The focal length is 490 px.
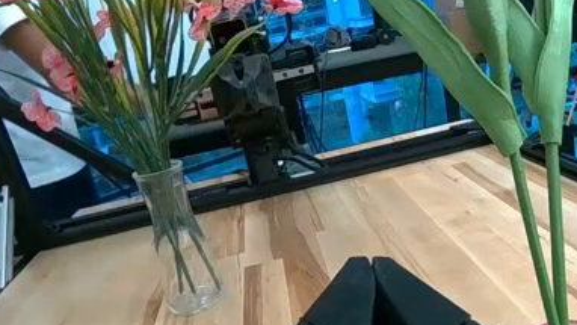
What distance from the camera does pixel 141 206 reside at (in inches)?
31.38

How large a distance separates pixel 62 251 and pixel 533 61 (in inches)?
27.99

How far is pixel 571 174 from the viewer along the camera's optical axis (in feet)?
1.921

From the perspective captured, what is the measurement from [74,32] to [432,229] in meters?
0.390

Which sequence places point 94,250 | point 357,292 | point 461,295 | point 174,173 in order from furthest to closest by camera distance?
point 94,250 > point 174,173 > point 461,295 > point 357,292

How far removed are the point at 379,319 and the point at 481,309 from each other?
337 mm

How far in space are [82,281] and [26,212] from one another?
0.196 meters

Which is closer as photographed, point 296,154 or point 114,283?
point 114,283

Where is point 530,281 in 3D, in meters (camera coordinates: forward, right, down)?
(0.396, 0.206, 0.101)

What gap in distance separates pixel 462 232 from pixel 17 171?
0.620 m

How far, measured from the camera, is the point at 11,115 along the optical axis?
2.335 feet

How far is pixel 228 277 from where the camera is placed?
0.535 meters

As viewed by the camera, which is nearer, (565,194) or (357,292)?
(357,292)

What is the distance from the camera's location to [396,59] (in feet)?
3.647

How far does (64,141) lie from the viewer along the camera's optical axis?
0.728m

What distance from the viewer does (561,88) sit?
0.617 feet

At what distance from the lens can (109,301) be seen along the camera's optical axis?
1.787 ft

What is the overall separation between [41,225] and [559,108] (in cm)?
74.9

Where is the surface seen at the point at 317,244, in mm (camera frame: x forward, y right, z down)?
(563, 35, 95)

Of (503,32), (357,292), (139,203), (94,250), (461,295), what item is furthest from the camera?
(139,203)

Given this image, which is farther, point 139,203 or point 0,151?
point 139,203

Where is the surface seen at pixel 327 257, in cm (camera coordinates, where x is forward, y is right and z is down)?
(52.5, 4.2, 10.3)

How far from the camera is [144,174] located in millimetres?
454
